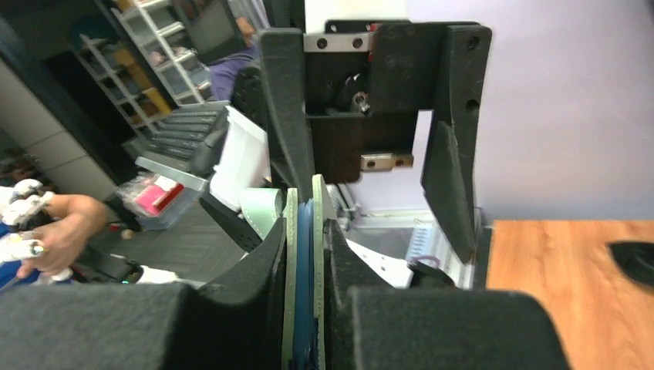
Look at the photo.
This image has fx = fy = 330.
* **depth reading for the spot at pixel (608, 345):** 17 inches.
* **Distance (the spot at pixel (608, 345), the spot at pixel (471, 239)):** 17 inches.
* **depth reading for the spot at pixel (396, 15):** 7 inches.
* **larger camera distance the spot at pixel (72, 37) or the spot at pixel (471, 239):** The spot at pixel (72, 37).
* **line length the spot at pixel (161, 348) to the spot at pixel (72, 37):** 200 inches.
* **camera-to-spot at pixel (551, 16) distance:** 18 inches.
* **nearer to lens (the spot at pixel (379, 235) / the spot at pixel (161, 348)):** The spot at pixel (161, 348).
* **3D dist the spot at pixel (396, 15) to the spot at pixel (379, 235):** 25 inches.
